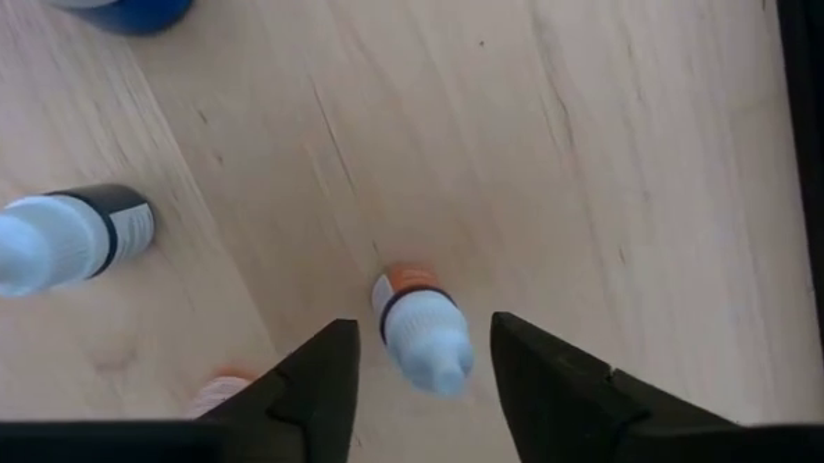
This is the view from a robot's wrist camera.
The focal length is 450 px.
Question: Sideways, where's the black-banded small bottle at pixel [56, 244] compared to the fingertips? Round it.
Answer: About 7 centimetres left, I think.

